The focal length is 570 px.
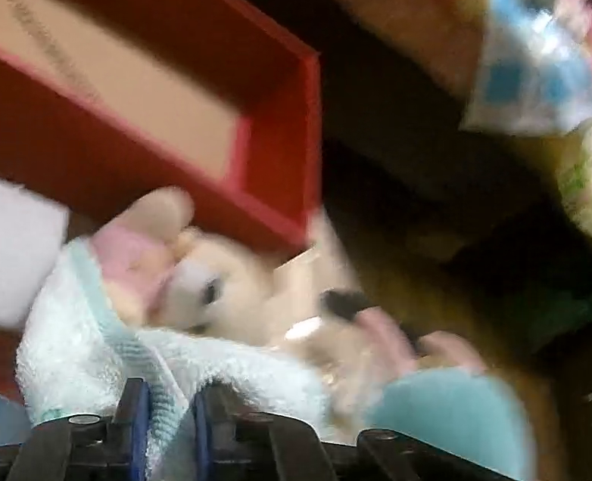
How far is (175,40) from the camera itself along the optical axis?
39.4cm

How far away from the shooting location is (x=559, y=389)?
1.286m

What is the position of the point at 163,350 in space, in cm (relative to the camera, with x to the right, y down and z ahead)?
(-3.1, 2.6, 13.1)

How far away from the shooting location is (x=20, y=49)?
306 mm

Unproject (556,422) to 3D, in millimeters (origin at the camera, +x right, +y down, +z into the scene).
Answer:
(667, 431, 1254)

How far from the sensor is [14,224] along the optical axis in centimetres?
20.5

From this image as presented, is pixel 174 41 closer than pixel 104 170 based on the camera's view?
No

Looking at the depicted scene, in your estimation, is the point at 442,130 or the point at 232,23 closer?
the point at 232,23

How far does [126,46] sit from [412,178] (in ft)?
1.810

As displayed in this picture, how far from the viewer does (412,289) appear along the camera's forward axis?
1097mm

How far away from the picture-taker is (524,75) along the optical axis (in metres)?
0.661

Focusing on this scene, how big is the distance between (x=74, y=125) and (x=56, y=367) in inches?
5.72

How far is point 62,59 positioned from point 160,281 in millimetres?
178

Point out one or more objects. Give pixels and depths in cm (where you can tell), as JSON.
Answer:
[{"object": "pale mint towel", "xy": [101, 342]}, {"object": "open red box", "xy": [56, 116], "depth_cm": 23.4}, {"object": "cream teddy bear", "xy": [214, 282]}]

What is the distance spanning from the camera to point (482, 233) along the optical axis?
1003mm

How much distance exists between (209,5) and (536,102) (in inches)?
19.59

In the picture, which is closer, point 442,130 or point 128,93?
point 128,93

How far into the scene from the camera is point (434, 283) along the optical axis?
3.853 ft
